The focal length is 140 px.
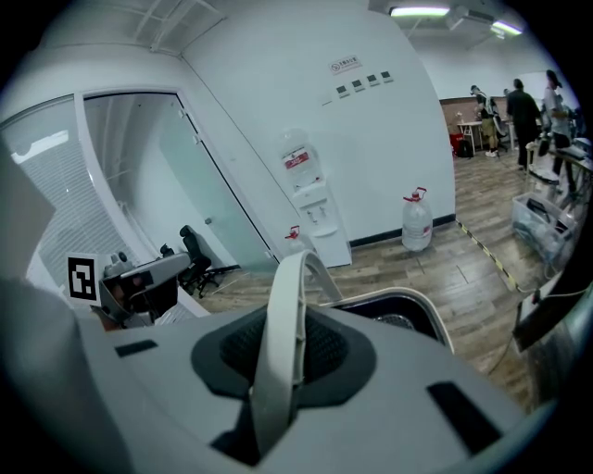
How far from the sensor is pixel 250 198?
1360 mm

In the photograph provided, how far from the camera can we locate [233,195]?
1207 millimetres

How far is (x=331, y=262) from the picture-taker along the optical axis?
134.4 cm

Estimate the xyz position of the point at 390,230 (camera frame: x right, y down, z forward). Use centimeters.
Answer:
(97.8, -7.4, 126.4)

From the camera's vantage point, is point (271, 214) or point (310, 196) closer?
point (310, 196)

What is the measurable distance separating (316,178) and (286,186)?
1.184ft

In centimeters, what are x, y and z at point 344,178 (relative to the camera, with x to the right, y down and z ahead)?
(43.3, -51.4, 112.8)

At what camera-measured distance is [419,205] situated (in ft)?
2.88

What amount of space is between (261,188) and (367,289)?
133.7 cm

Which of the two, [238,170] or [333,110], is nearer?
[333,110]

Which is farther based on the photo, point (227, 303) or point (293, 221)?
point (227, 303)

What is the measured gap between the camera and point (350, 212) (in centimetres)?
128.9

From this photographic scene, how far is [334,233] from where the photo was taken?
3.782 feet

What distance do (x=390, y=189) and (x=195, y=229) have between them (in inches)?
108.33

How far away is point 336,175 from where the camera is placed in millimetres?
1134

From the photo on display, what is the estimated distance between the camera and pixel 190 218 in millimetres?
1994

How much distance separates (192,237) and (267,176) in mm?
1870

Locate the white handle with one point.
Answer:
(282,320)
